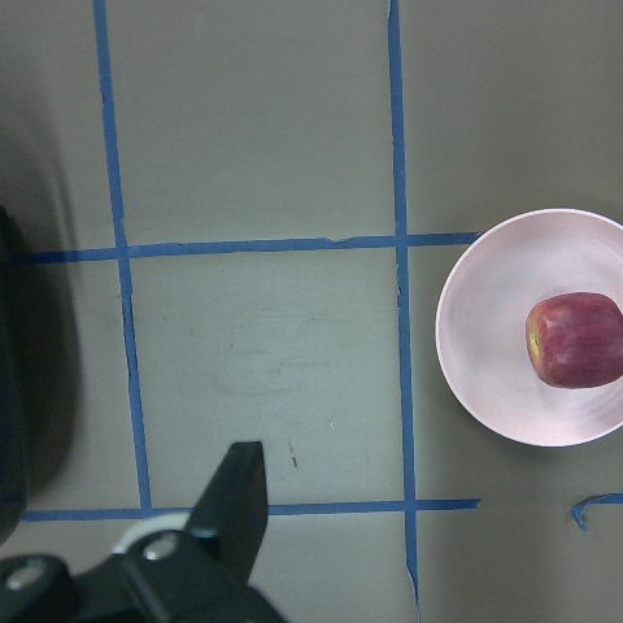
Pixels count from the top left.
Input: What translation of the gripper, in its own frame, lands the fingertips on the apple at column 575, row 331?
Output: right by 10.8 cm, down by 3.6 cm, forward by 28.4 cm
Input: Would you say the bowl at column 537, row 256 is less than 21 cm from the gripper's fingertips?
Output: no
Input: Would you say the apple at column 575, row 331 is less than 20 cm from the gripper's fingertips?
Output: no
